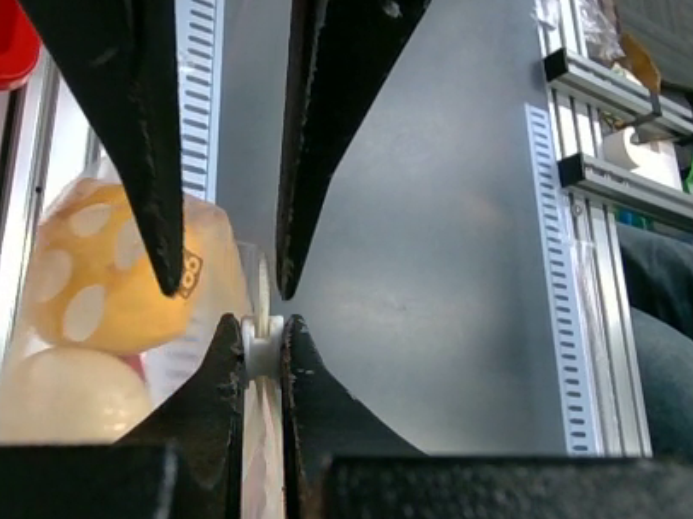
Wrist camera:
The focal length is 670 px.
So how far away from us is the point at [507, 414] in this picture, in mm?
About 551 millimeters.
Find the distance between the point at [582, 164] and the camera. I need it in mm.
About 674 millimeters.
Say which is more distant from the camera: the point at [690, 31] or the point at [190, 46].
The point at [690, 31].
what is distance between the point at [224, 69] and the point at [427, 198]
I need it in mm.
About 200 millimeters.
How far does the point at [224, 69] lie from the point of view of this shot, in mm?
About 471 millimeters.
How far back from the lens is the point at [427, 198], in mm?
About 564 millimeters.
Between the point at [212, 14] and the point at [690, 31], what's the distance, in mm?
About 3547 millimeters.
